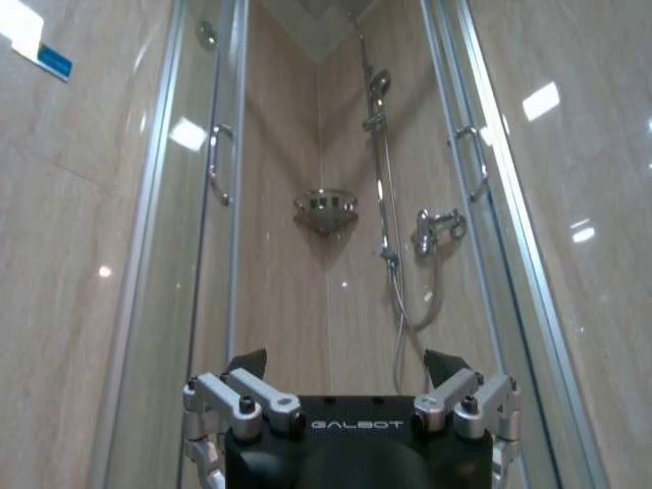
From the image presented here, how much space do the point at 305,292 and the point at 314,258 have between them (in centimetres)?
16.3

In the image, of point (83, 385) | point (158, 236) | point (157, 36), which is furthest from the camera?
point (157, 36)

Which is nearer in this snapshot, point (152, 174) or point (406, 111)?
point (152, 174)

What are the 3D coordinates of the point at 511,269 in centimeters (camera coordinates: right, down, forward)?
(38.3, 3.1, 69.8)

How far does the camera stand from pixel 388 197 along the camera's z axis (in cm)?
147.5

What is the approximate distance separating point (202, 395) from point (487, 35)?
1528 mm

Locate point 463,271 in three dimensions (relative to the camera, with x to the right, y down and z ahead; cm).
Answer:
(47.2, 5.7, 117.6)

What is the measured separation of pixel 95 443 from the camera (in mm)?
761

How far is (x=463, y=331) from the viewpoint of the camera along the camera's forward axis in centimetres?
111.7

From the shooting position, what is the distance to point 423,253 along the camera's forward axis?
128.1 cm

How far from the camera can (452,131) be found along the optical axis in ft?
2.690

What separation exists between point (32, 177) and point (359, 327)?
1118mm

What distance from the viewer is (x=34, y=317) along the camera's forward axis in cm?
76.8

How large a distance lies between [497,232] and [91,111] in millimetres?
1153

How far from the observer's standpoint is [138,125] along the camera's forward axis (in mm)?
1097

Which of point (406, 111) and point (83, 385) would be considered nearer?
point (83, 385)

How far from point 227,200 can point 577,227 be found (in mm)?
985

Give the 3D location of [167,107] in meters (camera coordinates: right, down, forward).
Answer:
(-0.566, -0.374, 1.162)

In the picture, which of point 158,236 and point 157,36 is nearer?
point 158,236

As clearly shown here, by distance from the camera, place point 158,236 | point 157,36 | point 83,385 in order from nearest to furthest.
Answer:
point 83,385 → point 158,236 → point 157,36

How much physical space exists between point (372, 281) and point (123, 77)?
106.8cm

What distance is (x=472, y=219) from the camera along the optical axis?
752mm

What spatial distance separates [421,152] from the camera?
1.419 metres
